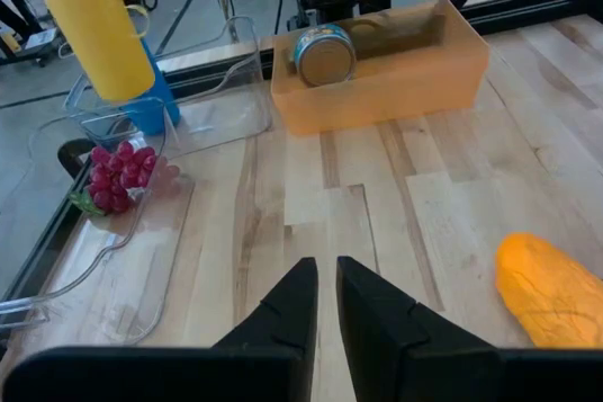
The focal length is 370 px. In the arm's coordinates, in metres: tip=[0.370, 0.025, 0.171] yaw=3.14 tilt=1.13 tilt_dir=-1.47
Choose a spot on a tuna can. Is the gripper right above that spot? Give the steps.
Tuna can: at (324, 45)
Going straight down, the gripper lands: below the picture
Error right in the picture ≈ 0.007 m
Error up in the picture ≈ 0.429 m
Picture right, in the arm's axes = (cos(yaw), sin(yaw)) = (cos(3.14), sin(3.14)) = (-1.000, 0.002)
Picture up, in the arm's axes = (-sin(yaw), cos(yaw)) = (-0.002, -1.000)
Move = error right * picture right + error up * picture up = 0.007 * (-1.000, 0.002) + 0.429 * (-0.002, -1.000) = (-0.008, -0.429) m
Goal = tip + move = (0.370, 0.025) + (-0.008, -0.429) = (0.362, -0.404) m
Distance to move = sqrt((-0.008)^2 + (-0.429)^2) = 0.429 m
Lined up (within 0.02 m)? 0.429 >= 0.02, so no
